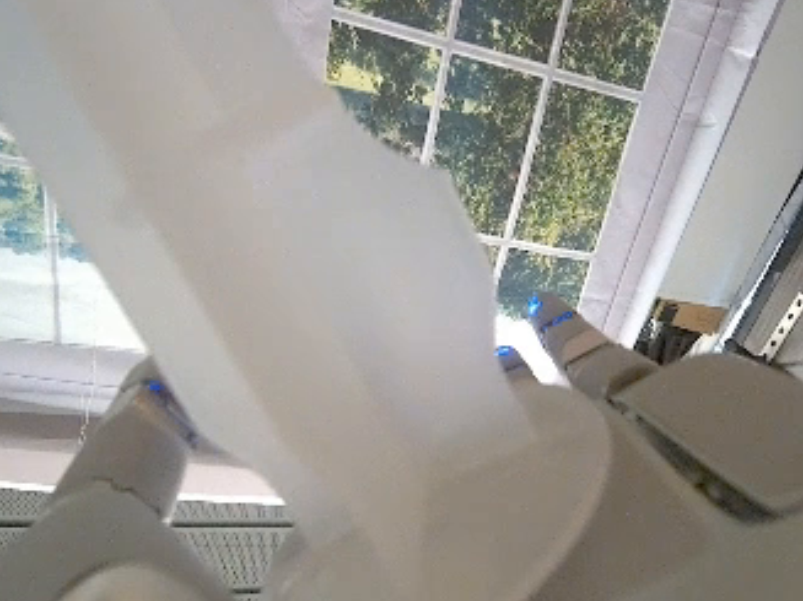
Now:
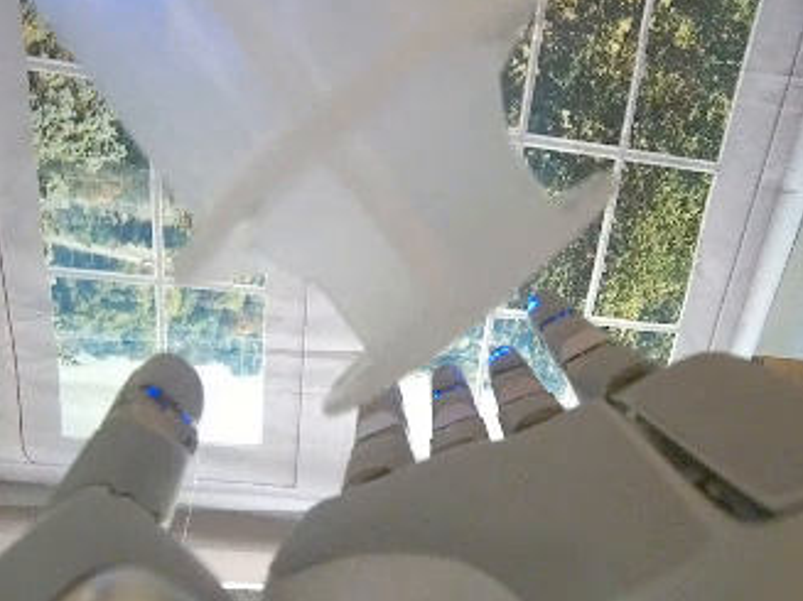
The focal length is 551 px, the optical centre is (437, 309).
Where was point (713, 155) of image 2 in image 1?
[638, 84]
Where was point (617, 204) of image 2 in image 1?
[542, 126]
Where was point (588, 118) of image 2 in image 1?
[518, 31]
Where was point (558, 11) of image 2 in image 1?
out of view
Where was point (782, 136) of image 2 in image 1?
[704, 69]
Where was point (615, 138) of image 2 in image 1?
[544, 55]
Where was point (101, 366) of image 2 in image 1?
out of view
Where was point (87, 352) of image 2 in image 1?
out of view
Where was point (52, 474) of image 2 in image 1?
out of view
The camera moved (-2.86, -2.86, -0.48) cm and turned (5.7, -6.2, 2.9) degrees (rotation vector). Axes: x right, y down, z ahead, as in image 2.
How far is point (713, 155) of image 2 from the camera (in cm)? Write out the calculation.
Match in image 1: (638, 84)
Lens distortion: small, but non-square pixels can throw off triangulation
Depth ≈ 66.9 cm
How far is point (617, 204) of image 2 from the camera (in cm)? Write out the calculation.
Match in image 1: (542, 126)
Lens distortion: small, but non-square pixels can throw off triangulation
Depth ≈ 66.5 cm
